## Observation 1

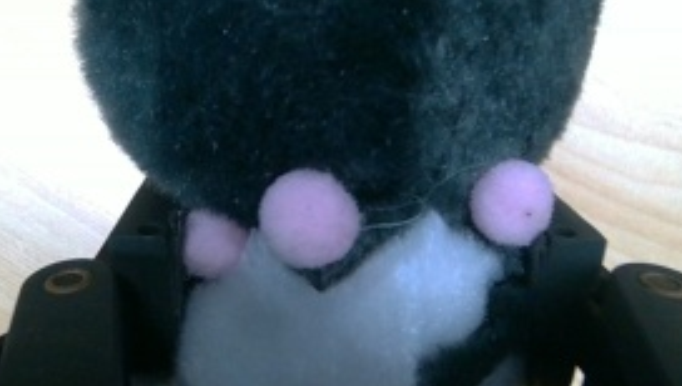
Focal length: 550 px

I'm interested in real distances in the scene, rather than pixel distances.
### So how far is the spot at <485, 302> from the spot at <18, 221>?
~24.8 cm

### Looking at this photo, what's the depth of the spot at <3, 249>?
The spot at <3, 249> sits about 25.4 cm away.

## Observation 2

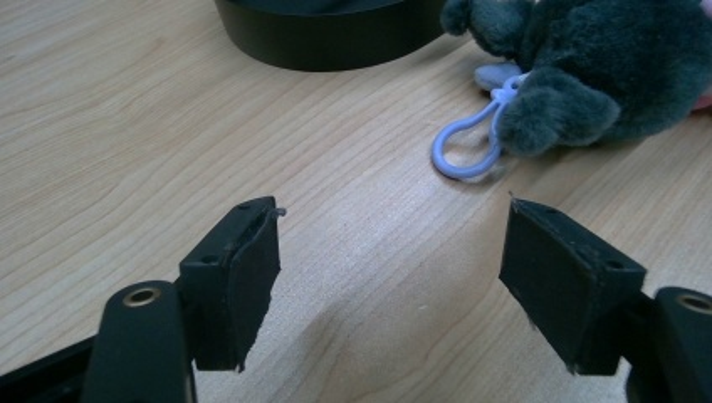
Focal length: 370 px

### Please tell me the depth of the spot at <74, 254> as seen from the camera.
Somewhere near 14.3 cm.

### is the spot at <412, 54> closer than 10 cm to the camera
Nope

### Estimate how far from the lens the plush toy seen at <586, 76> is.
12.4 cm.

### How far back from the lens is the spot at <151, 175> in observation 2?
It's about 16.3 cm away.

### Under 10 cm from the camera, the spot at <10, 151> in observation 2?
Nope

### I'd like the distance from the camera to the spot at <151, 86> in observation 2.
I'd estimate 19.9 cm.

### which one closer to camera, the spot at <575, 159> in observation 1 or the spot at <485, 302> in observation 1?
The spot at <485, 302> in observation 1 is nearer the lens.

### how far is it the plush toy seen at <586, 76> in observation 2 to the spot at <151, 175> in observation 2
I'd say 17.8 cm.

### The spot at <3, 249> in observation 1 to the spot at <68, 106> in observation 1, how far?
They're about 7.9 cm apart.

